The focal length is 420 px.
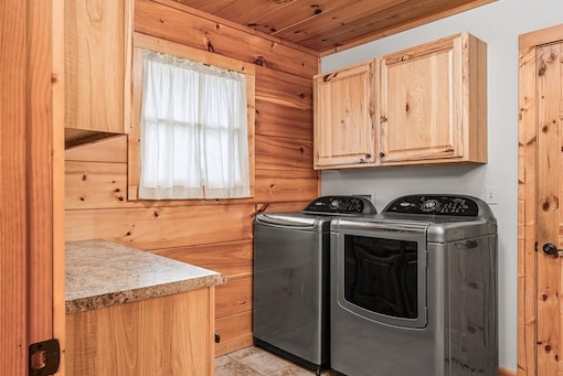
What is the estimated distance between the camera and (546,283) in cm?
240

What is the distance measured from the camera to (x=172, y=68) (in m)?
2.70

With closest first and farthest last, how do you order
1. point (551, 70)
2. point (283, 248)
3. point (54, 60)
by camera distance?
point (54, 60) → point (551, 70) → point (283, 248)

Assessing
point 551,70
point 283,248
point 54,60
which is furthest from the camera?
point 283,248

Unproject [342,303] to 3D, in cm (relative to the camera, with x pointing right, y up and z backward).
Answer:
(37, -70, -252)

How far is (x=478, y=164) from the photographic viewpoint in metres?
2.65

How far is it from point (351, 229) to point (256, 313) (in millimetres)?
1110

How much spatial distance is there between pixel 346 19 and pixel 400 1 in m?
0.41

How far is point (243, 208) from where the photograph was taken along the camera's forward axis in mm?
3117

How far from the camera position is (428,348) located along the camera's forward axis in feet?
6.82

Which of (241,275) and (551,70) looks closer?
(551,70)

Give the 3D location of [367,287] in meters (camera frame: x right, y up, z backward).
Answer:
(0.49, -0.57, -2.38)

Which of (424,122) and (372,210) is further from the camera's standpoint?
(372,210)

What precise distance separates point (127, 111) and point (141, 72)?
1.67 m

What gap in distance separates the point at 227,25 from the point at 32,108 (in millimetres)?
2653

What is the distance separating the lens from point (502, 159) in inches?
101

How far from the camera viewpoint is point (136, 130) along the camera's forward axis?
255 centimetres

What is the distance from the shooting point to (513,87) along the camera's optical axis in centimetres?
253

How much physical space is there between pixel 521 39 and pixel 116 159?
2.52 metres

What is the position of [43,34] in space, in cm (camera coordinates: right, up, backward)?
(-34, 22, -61)

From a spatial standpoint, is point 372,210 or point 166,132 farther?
point 372,210

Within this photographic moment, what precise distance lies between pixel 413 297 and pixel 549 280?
89 centimetres

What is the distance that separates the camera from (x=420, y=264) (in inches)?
83.6
